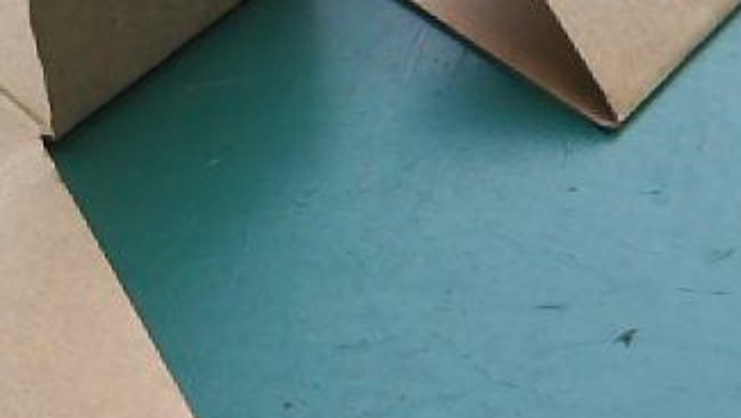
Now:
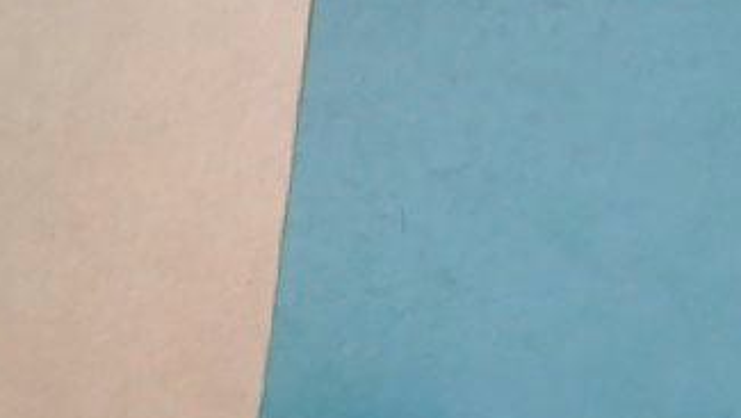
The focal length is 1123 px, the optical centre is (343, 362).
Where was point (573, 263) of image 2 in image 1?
out of view
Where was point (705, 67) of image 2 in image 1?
out of view
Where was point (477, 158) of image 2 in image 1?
out of view
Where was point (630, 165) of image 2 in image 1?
out of view
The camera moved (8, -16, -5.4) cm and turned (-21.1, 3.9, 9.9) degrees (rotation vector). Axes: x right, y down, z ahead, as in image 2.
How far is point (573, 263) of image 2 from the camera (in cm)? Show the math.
Match in image 1: out of view, so can't triangulate
Depth ≈ 30.5 cm
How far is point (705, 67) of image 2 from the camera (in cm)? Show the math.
Match in image 1: out of view, so can't triangulate
Depth ≈ 31.0 cm
